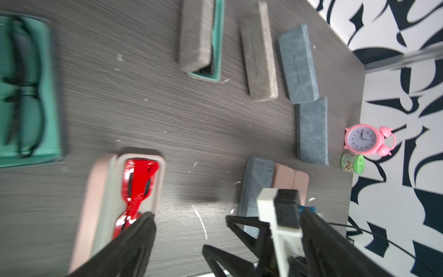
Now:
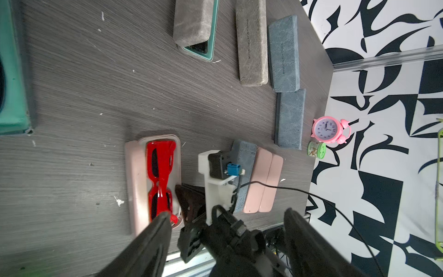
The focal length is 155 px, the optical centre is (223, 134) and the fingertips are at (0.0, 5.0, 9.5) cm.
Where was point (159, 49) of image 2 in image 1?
[168, 78]
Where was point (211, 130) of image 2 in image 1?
[222, 148]
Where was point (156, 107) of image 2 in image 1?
[167, 130]
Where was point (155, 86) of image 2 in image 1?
[165, 111]
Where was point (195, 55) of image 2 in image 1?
[202, 78]
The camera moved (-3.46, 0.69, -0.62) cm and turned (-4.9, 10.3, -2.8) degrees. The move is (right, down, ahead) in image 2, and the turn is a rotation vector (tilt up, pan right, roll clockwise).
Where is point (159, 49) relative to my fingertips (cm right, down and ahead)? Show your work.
In image 1: (168, 78)
Lens distortion: small
With the camera's turn undone = (168, 78) rotated by (4.9, -10.3, 2.8) degrees = (135, 53)
Parallax in x = 135 - 159 = -24 px
Pixels from centre = 135 - 223 = -88 px
Depth = (focal length * move right - pixels from centre * move ahead) / parallax = (155 * (-3.46) - (-88) * (-0.62)) / (-24) = (-536.3 - 54.56) / (-24) = -590.86 / (-24) = 24.6 cm
Right of the camera: about -10.3 cm
Down from the camera: about -12.6 cm
Offset = (right, down, depth) - fingertips = (-10.3, -12.6, 24.6) - (0.0, 5.0, 9.5) = (-10.3, -17.6, 15.1) cm
If I closed now, would that point be between the fingertips? no
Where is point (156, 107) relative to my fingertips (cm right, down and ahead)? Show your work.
In image 1: (167, 130)
Lens distortion: small
With the camera's turn undone = (167, 130) rotated by (4.9, -10.3, 2.8) degrees = (133, 112)
Parallax in x = 133 - 156 = -23 px
Pixels from centre = 133 - 223 = -90 px
Depth = (focal length * move right - pixels from centre * move ahead) / parallax = (155 * (-3.46) - (-90) * (-0.62)) / (-23) = (-536.3 - 55.8) / (-23) = -592.1 / (-23) = 25.7 cm
Right of the camera: about -11.2 cm
Down from the camera: about -4.1 cm
Offset = (right, down, depth) - fingertips = (-11.2, -4.1, 25.7) - (0.0, 5.0, 9.5) = (-11.2, -9.1, 16.2) cm
If I closed now, would that point be between the fingertips? no
